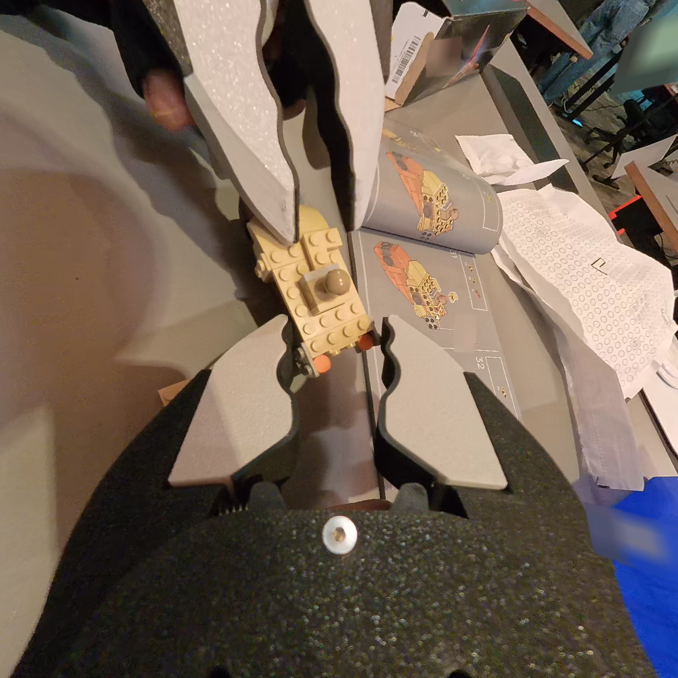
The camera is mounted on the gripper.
Checking: how far is the point at [169, 233] from my camera right now? Give it in inches. Digits only. 6.0
Checking: how far is the point at [390, 309] from my camera right now? Give it in inches. Digits only. 7.6
Checking: how far is the point at [78, 440] from my camera right now? Give it in inches. Digits only. 4.3
